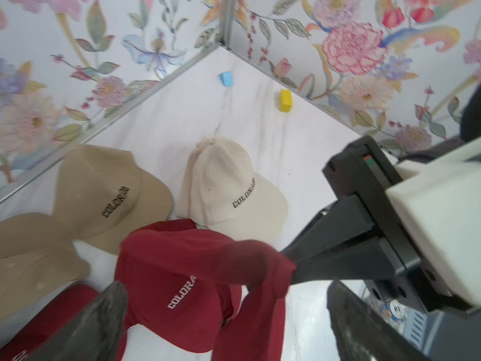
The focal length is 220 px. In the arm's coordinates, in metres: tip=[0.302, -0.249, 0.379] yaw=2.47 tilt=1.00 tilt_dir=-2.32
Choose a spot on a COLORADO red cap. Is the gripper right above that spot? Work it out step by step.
COLORADO red cap: at (59, 312)
Going straight down, the gripper lands at: (206, 303)
Error right in the image ≈ -0.243 m
Error up in the image ≈ -0.011 m
Image right, in the arm's axes = (cos(yaw), sin(yaw)) = (cos(2.47), sin(2.47)) = (-0.783, 0.622)
Image up, in the arm's axes = (-sin(yaw), cos(yaw)) = (-0.622, -0.783)
Move = error right × image right + error up × image up = -0.243 × (-0.783, 0.622) + (-0.011) × (-0.622, -0.783) = (0.197, -0.143) m
New position = tip + move = (0.302, -0.249) + (0.197, -0.143) = (0.499, -0.392) m
Length of the move = √(0.197² + (-0.143)²) = 0.243 m
Lined up (within 0.02 m)? 0.243 ≥ 0.02, so no
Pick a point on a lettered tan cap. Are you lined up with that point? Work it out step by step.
Lettered tan cap: at (21, 260)
Going straight down, the gripper lands at: (206, 303)
Error right in the image ≈ -0.292 m
Error up in the image ≈ 0.054 m
Image right, in the arm's axes = (cos(yaw), sin(yaw)) = (cos(2.47), sin(2.47)) = (-0.783, 0.622)
Image up, in the arm's axes = (-sin(yaw), cos(yaw)) = (-0.622, -0.783)
Move = error right × image right + error up × image up = -0.292 × (-0.783, 0.622) + 0.054 × (-0.622, -0.783) = (0.195, -0.224) m
New position = tip + move = (0.302, -0.249) + (0.195, -0.224) = (0.497, -0.473) m
Length of the move = √(0.195² + (-0.224)²) = 0.297 m
Lined up (within 0.02 m)? 0.297 ≥ 0.02, so no
